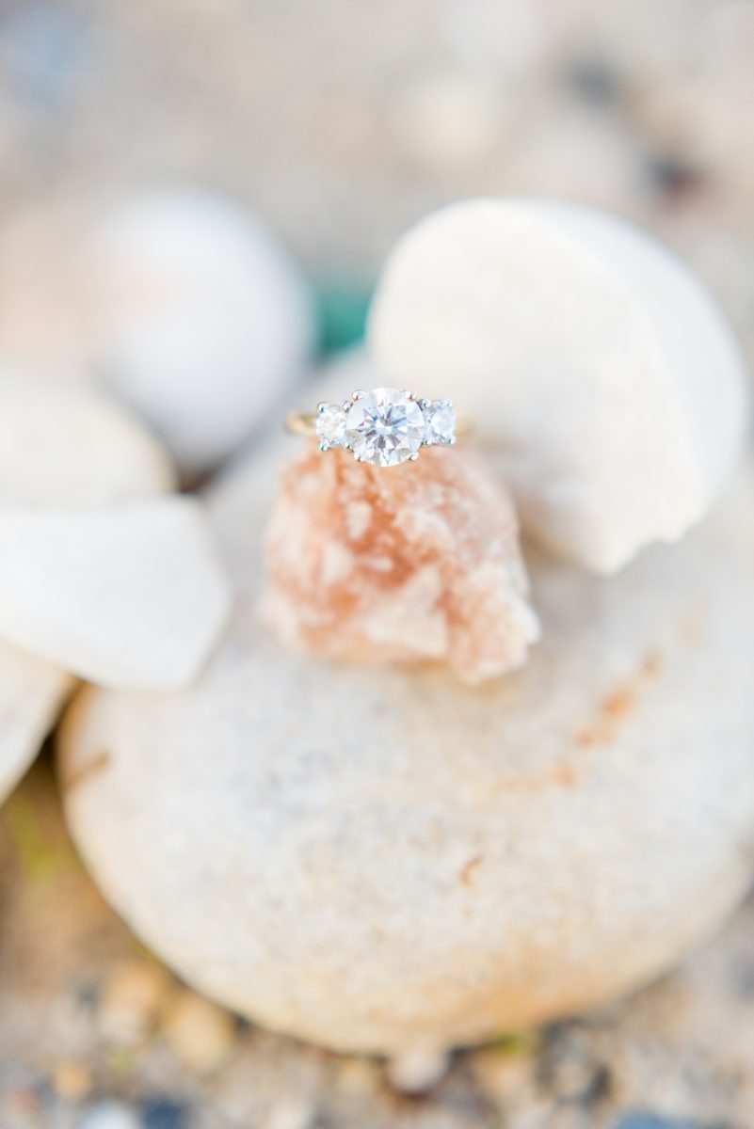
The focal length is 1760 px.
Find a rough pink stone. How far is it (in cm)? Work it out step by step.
Pixel: (398, 563)
Endpoints: (270, 526), (529, 605)
Size in the image = √((529 − 270)² + (605 − 526)²) = 271 px
Real size ≈ 3.2 cm
Distance = focal length × real size ÷ size in the image = 1760 × 3.2 ÷ 271 = 20.8 cm
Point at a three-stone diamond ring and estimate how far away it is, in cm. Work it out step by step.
Pixel: (379, 424)
Endpoints: (289, 427), (454, 424)
Size in the image = √((454 − 289)² + (427 − 424)²) = 165 px
Real size ≈ 1.7 cm
Distance = focal length × real size ÷ size in the image = 1760 × 1.7 ÷ 165 = 18.1 cm
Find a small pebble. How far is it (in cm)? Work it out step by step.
Pixel: (199, 1033)
Endpoints: (177, 997), (219, 1066)
Size in the image = √((219 − 177)² + (1066 − 997)²) = 81 px
Real size ≈ 1.0 cm
Distance = focal length × real size ÷ size in the image = 1760 × 1.0 ÷ 81 = 21.7 cm
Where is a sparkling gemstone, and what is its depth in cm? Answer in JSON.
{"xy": [385, 427], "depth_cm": 18.6}
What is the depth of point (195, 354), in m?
0.27
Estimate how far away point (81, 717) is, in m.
0.23
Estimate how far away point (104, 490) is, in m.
0.23
